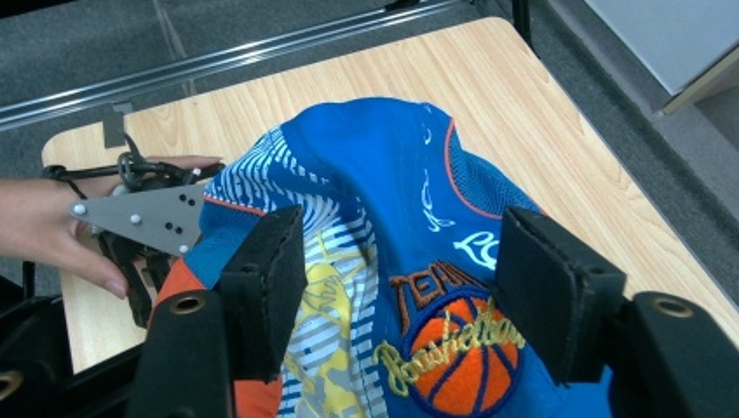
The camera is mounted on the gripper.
### Could you figure out which of the surface at (642, 246) and the cap at pixel (419, 262) is farther away?
The surface at (642, 246)

### Could you figure out which of the surface at (605, 197) and the surface at (260, 192) is farther away?
The surface at (605, 197)

### Could you figure out which of the surface at (386, 272) and the surface at (164, 70) is farther away?
The surface at (164, 70)

### Depth to the surface at (703, 286), please.
40.1 cm

### Looking at this photo, what's the depth of the surface at (466, 84)?
49.0 cm

